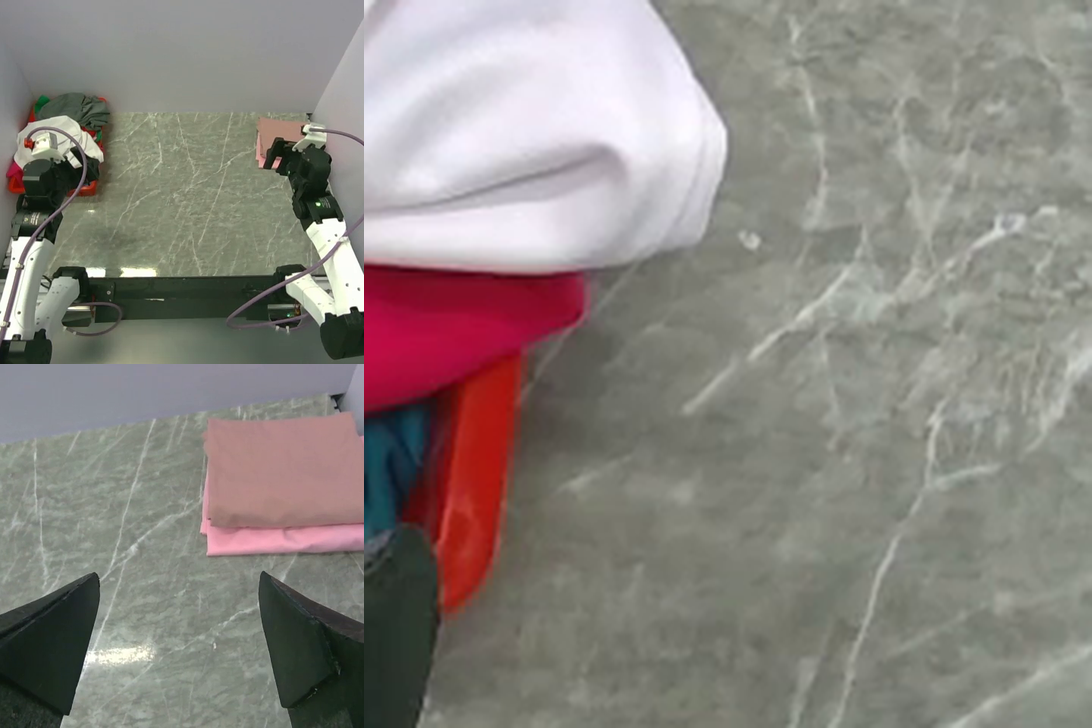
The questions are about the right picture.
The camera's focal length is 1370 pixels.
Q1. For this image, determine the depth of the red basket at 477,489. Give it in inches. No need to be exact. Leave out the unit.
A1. 13

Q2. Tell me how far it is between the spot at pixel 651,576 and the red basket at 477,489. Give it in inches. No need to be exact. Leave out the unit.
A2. 4

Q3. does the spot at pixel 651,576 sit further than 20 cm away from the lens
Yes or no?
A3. Yes.

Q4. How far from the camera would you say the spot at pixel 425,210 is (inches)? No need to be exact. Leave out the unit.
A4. 12

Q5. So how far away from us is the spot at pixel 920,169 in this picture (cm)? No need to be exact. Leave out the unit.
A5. 49

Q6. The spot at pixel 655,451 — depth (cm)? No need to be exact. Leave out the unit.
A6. 42

